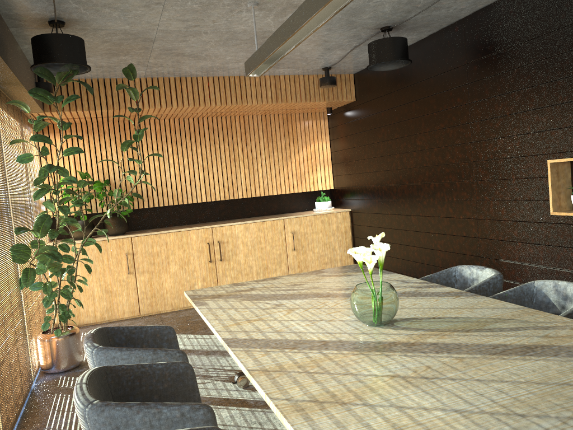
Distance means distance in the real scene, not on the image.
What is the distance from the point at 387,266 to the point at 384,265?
3.3 inches

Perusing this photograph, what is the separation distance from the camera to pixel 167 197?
8.46 metres

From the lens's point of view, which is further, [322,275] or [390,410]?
[322,275]

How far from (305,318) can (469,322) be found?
1.02 meters

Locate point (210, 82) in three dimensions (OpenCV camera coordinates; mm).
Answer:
(-1116, -1957, 7306)

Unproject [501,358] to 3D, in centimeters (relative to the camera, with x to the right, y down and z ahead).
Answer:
(100, 67, 232)

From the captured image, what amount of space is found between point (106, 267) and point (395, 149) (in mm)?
4605

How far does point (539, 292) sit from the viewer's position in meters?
3.71

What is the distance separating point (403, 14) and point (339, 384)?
432 centimetres

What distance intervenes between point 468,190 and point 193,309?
14.5 feet

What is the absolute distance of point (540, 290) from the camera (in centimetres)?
371

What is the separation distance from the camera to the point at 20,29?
4662 mm

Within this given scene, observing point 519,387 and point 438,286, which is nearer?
point 519,387

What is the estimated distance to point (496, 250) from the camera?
5.47 metres

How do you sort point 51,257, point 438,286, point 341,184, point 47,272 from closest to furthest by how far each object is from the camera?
point 438,286 → point 51,257 → point 47,272 → point 341,184

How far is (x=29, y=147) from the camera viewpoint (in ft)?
22.0

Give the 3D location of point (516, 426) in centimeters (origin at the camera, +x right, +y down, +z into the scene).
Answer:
(79, 73, 171)

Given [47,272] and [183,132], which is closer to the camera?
[47,272]

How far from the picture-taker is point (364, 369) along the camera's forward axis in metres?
2.34

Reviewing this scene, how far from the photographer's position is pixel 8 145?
523 centimetres

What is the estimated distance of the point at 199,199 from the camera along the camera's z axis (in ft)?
27.7

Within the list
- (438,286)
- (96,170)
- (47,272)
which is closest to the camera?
(438,286)

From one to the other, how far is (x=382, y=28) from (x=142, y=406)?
191 inches
